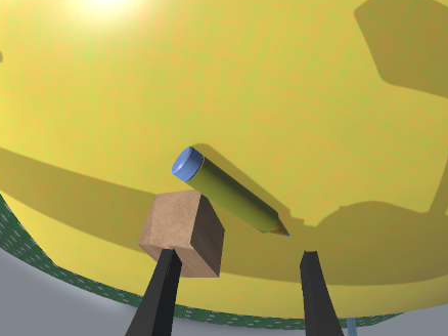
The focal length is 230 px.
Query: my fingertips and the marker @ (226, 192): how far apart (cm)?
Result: 3.5 cm.
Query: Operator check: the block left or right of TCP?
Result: Left.
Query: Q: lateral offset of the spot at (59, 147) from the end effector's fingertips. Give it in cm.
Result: 11.9 cm left.
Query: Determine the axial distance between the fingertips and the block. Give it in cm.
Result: 0.8 cm.
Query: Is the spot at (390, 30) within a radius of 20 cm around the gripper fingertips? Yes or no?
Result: Yes.
